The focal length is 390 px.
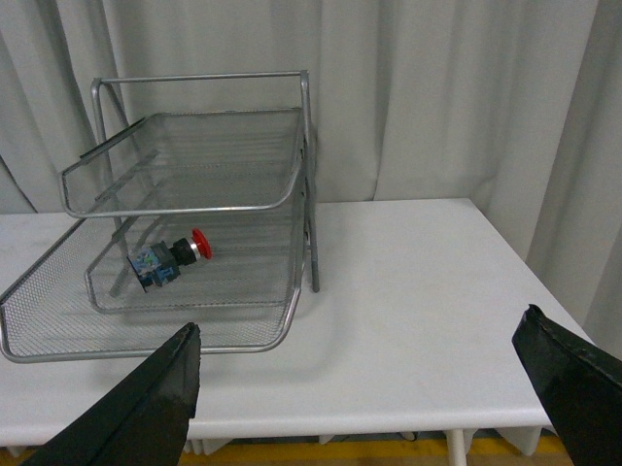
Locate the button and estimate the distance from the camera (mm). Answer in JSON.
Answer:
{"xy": [169, 256], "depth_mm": 396}

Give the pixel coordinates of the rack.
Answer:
(184,209)

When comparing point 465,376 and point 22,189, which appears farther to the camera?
point 22,189

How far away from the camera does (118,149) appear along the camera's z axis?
0.537 meters

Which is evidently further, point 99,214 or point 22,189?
point 22,189

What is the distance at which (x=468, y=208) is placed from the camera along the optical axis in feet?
2.386

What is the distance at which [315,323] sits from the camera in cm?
47.7

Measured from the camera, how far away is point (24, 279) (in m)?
0.355

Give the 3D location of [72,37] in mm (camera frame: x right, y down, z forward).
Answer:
(-345, -290, 553)

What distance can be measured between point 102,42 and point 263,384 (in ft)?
1.788

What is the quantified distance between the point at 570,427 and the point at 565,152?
2.393 feet

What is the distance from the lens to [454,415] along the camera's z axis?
364 millimetres

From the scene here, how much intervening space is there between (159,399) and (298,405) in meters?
0.330

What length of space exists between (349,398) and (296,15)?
531 millimetres

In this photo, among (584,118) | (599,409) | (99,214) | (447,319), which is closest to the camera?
(599,409)

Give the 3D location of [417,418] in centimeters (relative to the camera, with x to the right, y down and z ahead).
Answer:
(10.0, 17.1, 36.2)

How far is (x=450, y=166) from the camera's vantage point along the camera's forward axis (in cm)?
72.1

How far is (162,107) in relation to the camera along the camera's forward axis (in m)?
0.639

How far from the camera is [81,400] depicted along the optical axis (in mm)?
390
